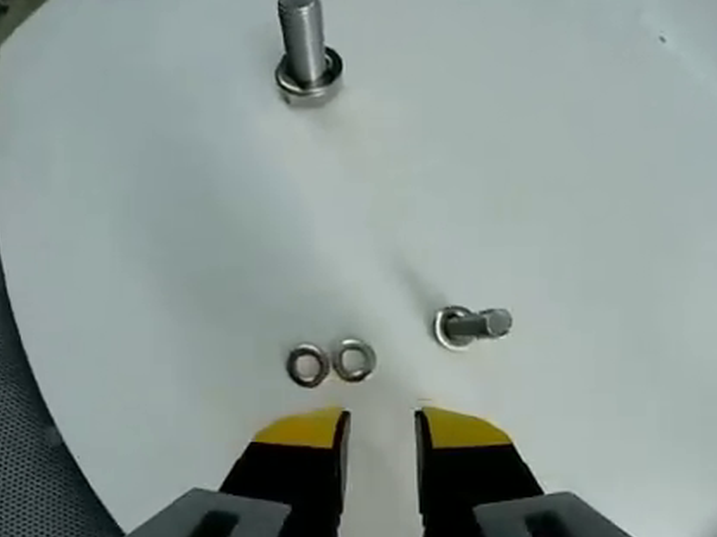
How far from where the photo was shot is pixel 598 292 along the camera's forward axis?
0.167 meters

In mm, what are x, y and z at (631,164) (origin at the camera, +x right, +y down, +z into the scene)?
(178, -65, 183)

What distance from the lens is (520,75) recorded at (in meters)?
0.192

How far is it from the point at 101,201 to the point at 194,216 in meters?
0.068

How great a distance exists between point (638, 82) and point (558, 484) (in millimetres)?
293

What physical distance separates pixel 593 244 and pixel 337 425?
0.165m

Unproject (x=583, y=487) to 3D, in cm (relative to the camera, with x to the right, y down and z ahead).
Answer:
(12.2, 12.3, 14.7)

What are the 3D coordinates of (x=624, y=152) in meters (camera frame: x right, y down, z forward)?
(0.174, -0.074, 0.185)

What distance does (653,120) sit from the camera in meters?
0.193

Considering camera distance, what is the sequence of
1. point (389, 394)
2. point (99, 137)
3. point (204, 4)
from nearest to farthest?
point (389, 394) < point (99, 137) < point (204, 4)

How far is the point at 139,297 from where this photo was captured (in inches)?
6.39

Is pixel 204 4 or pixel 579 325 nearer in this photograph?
pixel 579 325

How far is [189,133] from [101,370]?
5.48 inches

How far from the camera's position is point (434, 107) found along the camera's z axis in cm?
18.5

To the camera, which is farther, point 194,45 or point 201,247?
point 194,45

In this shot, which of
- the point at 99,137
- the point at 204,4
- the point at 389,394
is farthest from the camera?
the point at 204,4

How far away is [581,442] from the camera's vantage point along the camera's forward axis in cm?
15.2

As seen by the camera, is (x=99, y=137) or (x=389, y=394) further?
(x=99, y=137)

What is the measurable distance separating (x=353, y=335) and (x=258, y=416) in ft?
0.192

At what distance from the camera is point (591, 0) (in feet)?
0.717

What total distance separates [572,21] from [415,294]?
26.1 centimetres

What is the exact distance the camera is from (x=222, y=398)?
0.155m

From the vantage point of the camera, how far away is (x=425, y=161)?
17.8 cm
